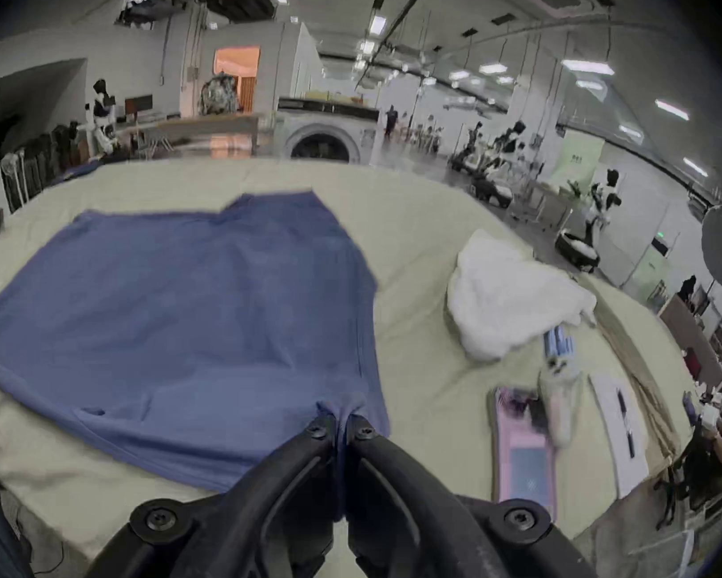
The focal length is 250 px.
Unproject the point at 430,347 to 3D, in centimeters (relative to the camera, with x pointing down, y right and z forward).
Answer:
(6.7, 8.2, 28.4)

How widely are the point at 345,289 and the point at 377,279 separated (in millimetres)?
63

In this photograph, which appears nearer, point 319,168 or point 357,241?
point 357,241

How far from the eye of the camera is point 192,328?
20.0 centimetres

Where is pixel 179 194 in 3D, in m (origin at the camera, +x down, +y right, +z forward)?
(-0.242, -0.436, 0.484)

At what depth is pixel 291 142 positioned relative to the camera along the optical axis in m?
1.299

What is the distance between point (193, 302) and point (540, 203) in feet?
19.843

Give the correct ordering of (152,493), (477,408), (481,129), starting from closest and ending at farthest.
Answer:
(152,493), (477,408), (481,129)

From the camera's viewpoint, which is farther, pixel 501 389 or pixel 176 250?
pixel 176 250

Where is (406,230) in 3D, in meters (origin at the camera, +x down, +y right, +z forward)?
(-0.122, 0.096, 0.513)

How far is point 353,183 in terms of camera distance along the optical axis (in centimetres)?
70.8

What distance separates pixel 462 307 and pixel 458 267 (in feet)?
0.406

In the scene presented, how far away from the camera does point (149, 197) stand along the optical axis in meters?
0.456

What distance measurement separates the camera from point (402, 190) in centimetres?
75.7

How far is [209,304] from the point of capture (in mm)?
225

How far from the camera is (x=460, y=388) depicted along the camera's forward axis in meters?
0.249

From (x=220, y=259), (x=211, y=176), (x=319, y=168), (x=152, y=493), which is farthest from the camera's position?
(x=319, y=168)

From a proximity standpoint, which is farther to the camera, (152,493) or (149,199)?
(149,199)

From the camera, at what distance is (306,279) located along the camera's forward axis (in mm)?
320

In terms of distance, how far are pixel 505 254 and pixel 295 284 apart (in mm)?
468

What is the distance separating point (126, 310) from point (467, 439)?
16.29 inches

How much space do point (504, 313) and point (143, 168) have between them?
3.934 ft

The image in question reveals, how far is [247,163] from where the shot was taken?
2.478 ft
